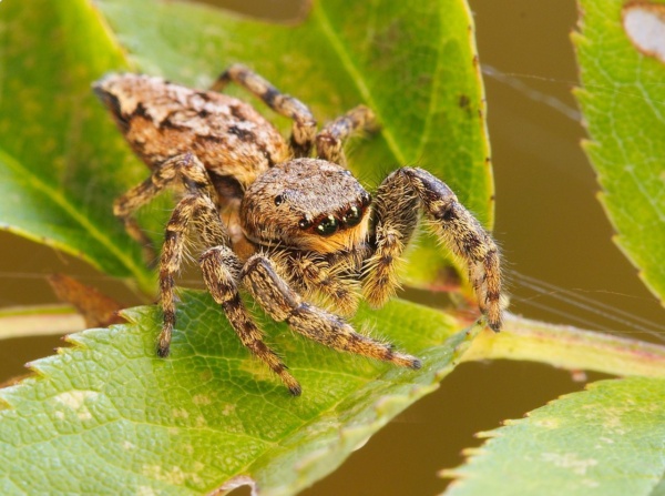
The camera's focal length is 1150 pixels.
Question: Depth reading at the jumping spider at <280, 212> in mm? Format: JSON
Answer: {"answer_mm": 29}

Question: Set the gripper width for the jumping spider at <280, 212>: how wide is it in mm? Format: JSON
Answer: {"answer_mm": 8}

